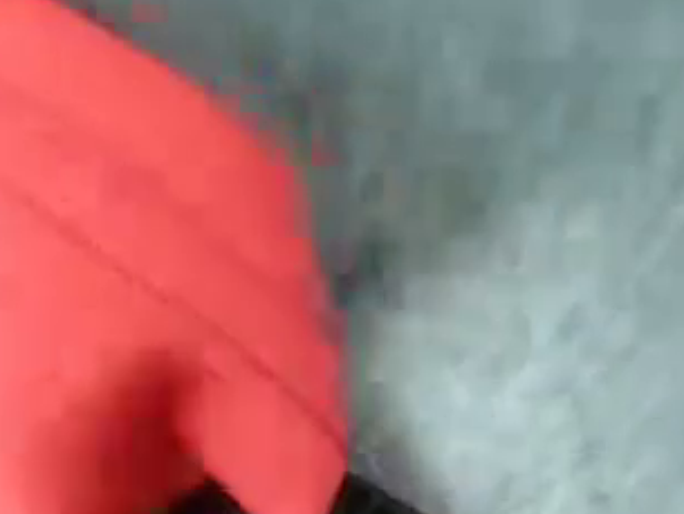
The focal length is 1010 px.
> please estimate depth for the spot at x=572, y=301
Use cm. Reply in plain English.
The spot at x=572, y=301 sits about 14cm away.
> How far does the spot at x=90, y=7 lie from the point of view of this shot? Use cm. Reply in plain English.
The depth is 12cm.
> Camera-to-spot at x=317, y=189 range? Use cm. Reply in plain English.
Estimated at 13cm.
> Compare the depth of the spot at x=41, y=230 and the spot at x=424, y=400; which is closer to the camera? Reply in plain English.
The spot at x=41, y=230 sits closer.
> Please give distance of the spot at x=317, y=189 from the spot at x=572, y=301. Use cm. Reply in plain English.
Approximately 4cm.
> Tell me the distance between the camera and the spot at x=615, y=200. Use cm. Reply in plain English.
I'd say 14cm.
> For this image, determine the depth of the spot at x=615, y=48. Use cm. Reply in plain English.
Looks like 13cm.
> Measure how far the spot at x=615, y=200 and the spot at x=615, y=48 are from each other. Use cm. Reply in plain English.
Just about 2cm.
